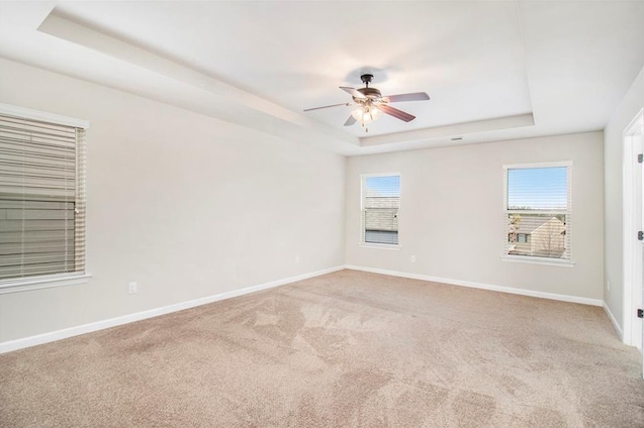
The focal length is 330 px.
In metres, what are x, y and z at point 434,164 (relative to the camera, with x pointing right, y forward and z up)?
(2.09, 6.09, 0.93)

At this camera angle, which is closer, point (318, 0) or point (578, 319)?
point (318, 0)

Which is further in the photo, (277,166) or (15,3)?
(277,166)

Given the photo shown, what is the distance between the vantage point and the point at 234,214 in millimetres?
4826

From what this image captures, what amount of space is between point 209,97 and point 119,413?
3.05 m

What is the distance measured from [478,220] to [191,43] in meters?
5.01

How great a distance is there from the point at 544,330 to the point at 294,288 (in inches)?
133

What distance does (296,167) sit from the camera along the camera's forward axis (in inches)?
232

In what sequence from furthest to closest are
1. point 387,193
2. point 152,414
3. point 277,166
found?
point 387,193 > point 277,166 > point 152,414

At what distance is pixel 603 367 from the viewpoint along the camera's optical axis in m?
2.70

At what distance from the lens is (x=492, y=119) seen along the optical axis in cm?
482

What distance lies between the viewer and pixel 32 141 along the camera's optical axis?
3.04 m

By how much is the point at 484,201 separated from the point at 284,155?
11.5ft

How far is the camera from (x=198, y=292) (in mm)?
4357

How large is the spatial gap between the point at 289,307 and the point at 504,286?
361cm

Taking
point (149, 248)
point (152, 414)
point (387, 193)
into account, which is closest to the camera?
point (152, 414)

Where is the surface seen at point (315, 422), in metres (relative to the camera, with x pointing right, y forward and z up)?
(-0.04, 1.97, -1.26)

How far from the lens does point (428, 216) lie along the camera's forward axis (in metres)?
6.15

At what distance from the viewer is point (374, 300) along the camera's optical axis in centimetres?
472

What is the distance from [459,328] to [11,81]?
16.3ft

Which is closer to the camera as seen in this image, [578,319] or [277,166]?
[578,319]

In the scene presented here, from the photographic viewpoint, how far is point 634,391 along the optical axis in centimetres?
234

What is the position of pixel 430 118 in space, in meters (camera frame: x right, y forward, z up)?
(1.62, 4.88, 1.43)
